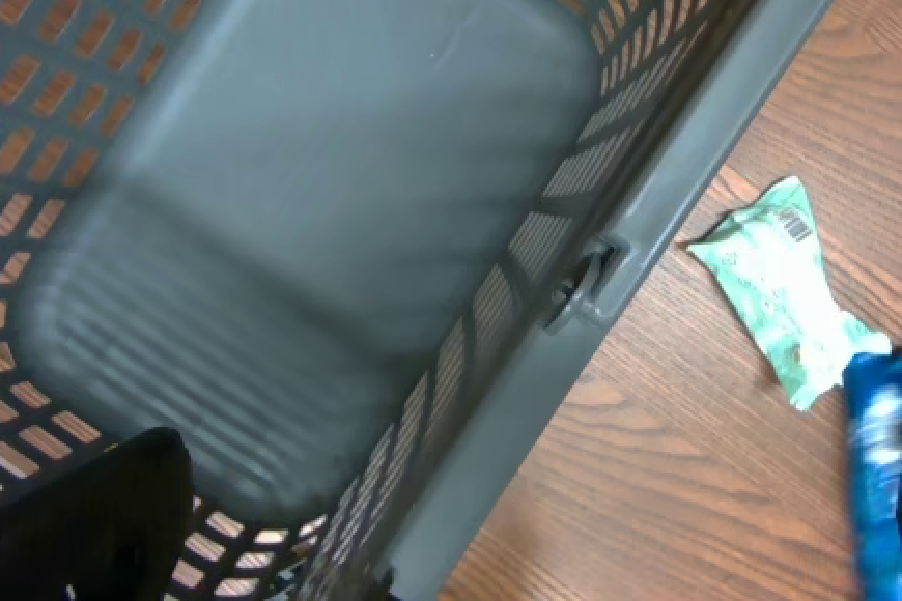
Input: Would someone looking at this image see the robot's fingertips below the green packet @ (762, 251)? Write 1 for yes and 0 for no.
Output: 1
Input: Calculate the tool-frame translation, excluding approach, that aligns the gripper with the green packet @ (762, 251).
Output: right: 14.6 cm, down: 13.2 cm
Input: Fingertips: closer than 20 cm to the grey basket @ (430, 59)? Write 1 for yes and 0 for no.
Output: 0
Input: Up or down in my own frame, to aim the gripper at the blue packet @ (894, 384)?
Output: down
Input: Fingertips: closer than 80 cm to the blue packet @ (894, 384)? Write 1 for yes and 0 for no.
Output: 1
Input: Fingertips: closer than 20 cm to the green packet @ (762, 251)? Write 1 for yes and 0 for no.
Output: 0
